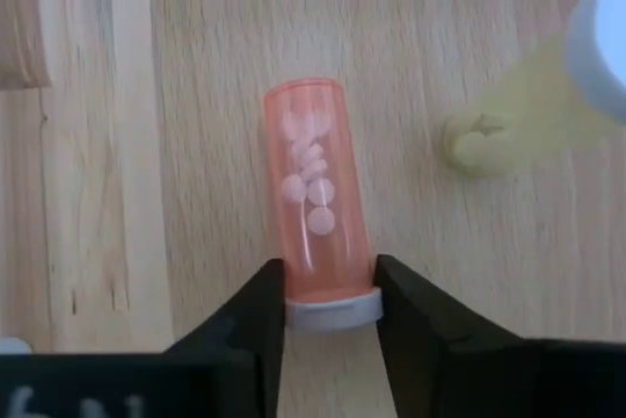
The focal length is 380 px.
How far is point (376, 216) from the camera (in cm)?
11.6
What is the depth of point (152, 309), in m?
0.256
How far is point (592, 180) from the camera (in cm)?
11.7
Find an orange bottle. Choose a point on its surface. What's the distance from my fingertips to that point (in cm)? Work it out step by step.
Where the fingertips would meet: pixel (323, 276), depth ~ 10.9 cm
Orange bottle: pixel (314, 199), depth ~ 9.9 cm
Ahead = object depth - fingertip depth = 9.9 - 10.9 = -1.0 cm
Right of the fingertips ~ -0.3 cm
Down from the fingertips ~ -2.2 cm
Distance = sqrt(ahead**2 + right**2 + down**2) = sqrt((-1.0)**2 + (-0.3)**2 + (-2.2)**2) = 2.4 cm
